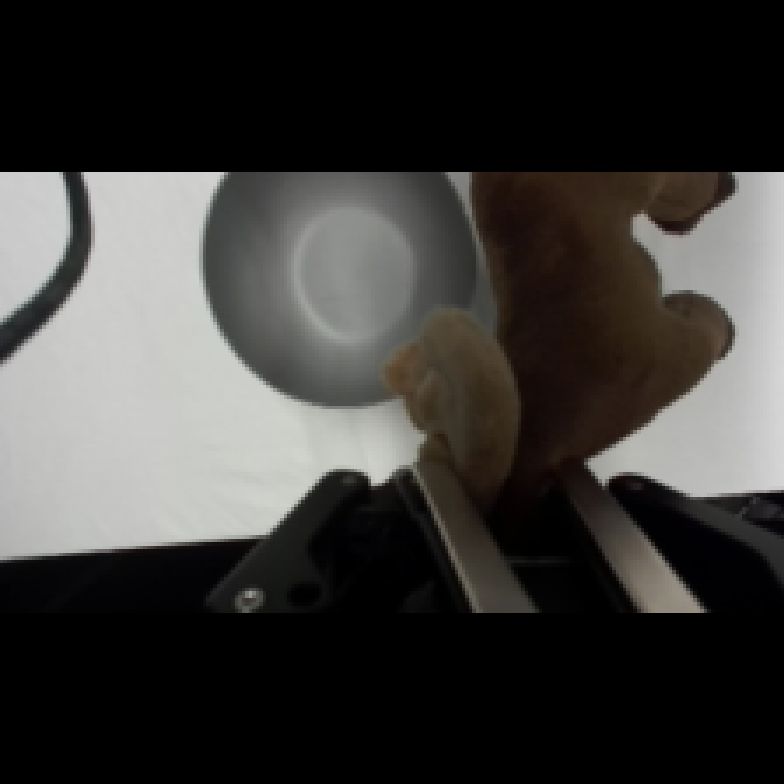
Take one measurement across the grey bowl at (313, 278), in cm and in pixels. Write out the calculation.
True size ≈ 17.9 cm
Edges: (208, 288), (474, 288)
Size in the image = 474 - 208 = 266 px
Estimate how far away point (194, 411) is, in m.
0.366
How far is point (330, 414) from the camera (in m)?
0.350
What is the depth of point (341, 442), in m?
0.355
